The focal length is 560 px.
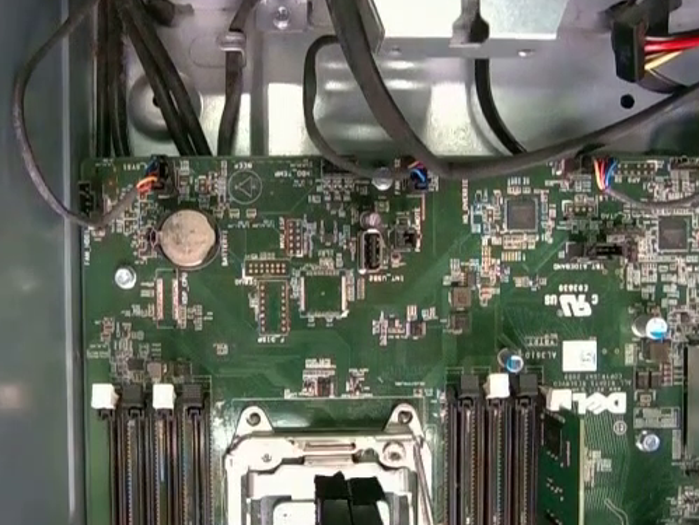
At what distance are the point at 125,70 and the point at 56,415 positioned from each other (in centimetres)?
13.3

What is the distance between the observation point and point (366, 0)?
12.7 centimetres

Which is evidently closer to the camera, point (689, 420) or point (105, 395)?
point (105, 395)

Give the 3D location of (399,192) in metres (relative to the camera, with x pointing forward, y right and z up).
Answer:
(0.208, 0.018, 0.026)

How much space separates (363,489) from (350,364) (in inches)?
2.61

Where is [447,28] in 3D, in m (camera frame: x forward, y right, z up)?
(0.126, 0.022, 0.052)

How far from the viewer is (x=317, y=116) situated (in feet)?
0.719

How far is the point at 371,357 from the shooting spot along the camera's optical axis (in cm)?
20.5

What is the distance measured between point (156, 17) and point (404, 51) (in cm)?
13.0

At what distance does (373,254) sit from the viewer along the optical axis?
19.4 centimetres

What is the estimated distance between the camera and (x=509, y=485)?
20.5cm

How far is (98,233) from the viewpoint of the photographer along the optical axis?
7.76 inches

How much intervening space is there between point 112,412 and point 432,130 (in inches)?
6.25

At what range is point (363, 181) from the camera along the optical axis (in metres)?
0.207

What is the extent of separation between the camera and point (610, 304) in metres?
0.214

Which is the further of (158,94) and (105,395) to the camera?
(158,94)

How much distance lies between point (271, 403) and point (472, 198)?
10.7 centimetres

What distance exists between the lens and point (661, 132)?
23.1 centimetres

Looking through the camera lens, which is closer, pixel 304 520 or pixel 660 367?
pixel 304 520

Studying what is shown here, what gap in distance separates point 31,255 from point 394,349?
0.417 ft

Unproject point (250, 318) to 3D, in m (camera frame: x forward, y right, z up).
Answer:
(0.202, -0.037, -0.021)
